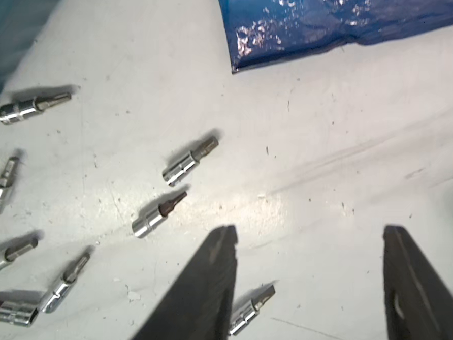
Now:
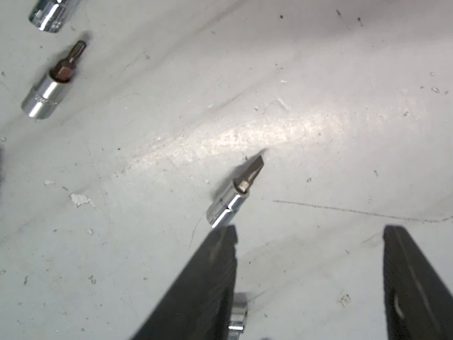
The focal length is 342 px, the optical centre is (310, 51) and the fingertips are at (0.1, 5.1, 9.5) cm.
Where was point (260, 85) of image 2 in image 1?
[285, 238]
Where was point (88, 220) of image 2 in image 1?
[133, 313]
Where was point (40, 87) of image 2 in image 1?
[150, 216]
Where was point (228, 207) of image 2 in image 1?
[245, 320]
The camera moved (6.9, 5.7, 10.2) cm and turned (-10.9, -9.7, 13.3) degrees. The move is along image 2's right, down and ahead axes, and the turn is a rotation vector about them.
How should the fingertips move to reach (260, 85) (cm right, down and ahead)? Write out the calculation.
In image 1: (285, 238)
Lens distortion: small
With the camera's turn undone = (285, 238) rotated by (10.9, 9.7, -13.3) degrees = (376, 157)
Parallax in x = 376 - 260 = 116 px
Pixels from centre = 376 - 310 = 66 px
Depth = (focal length × move right - pixels from centre × move ahead) / parallax = (342 × 6.9 - 66 × 10.2) / 116 = (2359.8 - 673.2) / 116 = 1686.6 / 116 = 14.5 cm
Right of the camera = (x - centre x) × depth / focal length = (260 - 310) × 14.5 / 342 = -2.1 cm
Down from the camera = (y - centre y) × depth / focal length = (85 - 51) × 14.5 / 342 = 1.4 cm
Offset = (right, down, depth) - fingertips = (-2.1, 1.4, 14.5) - (0.1, 5.1, 9.5) = (-2.2, -3.7, 5.0) cm
Between the fingers? no
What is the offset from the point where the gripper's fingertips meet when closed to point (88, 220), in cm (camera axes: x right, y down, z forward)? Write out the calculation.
In image 1: (133, 313)
Lens distortion: small
With the camera's turn undone = (133, 313) rotated by (10.9, 9.7, -13.3) degrees = (262, 233)
Parallax in x = 262 - 88 = 174 px
Pixels from centre = 262 - 310 = -48 px
Depth = (focal length × move right - pixels from centre × move ahead) / parallax = (342 × 6.9 - (-48) × 10.2) / 174 = (2359.8 - (-489.6)) / 174 = 2849.4 / 174 = 16.4 cm
Right of the camera ≈ -10.7 cm
Down from the camera ≈ 7.6 cm
Offset = (right, down, depth) - fingertips = (-10.7, 7.6, 16.4) - (0.1, 5.1, 9.5) = (-10.8, 2.5, 6.9) cm
Between the fingers? no
